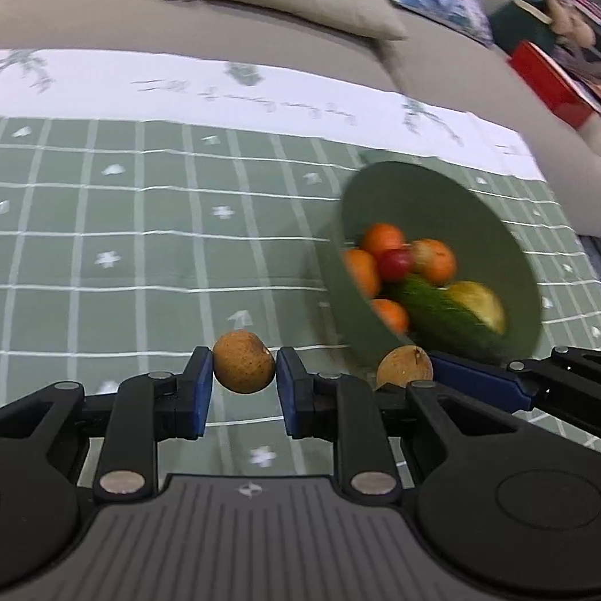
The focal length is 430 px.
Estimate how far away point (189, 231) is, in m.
0.34
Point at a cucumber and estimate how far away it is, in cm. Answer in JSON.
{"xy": [443, 324], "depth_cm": 25.9}
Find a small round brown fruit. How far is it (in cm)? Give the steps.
Position in the image: (242, 360)
Edge pixels: (241, 330), (245, 394)
Size in the image = √((245 − 241)² + (394 − 330)²) = 64 px
True size ≈ 2.3 cm
Distance from the camera = focal length × true size / size in the image = 430 × 2.3 / 64 = 15.5 cm
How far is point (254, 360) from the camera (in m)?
0.15
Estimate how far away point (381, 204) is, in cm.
36.2
